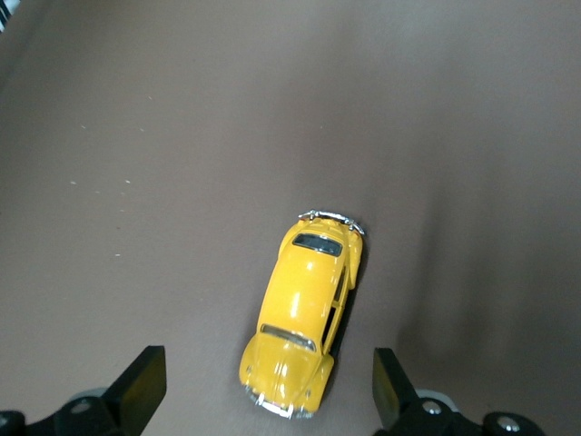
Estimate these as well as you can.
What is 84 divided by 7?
84 divided by 7 is 12.
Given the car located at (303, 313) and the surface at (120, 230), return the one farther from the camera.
surface at (120, 230)
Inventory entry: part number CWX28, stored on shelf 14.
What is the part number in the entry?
The part number is CWX28.
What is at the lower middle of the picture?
It is a yellow toy car.
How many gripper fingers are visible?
Two
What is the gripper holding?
Nothing
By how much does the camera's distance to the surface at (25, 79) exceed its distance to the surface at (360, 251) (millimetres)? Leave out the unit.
113
